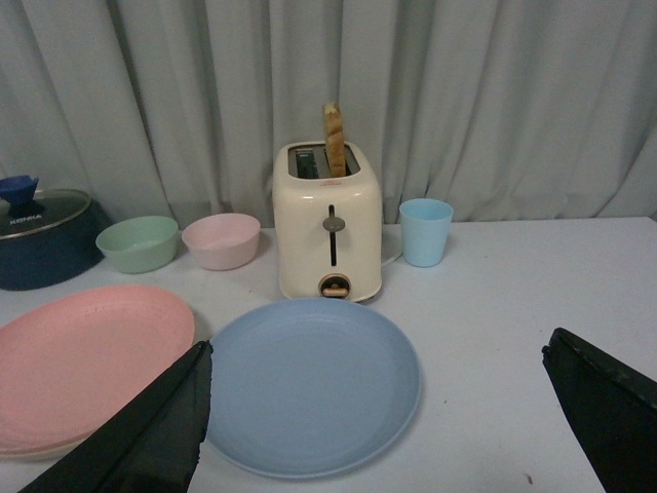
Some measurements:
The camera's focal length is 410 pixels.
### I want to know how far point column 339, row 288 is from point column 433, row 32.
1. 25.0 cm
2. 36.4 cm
2. 36.4 cm

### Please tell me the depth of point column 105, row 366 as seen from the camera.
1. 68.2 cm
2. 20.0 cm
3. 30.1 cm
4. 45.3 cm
4. 45.3 cm

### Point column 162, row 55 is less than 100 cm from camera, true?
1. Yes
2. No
1. Yes

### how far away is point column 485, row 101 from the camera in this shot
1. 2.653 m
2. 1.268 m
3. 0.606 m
3. 0.606 m

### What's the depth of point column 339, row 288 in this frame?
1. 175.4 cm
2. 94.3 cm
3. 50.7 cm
3. 50.7 cm

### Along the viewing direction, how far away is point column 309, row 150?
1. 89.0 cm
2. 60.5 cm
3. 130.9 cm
2. 60.5 cm

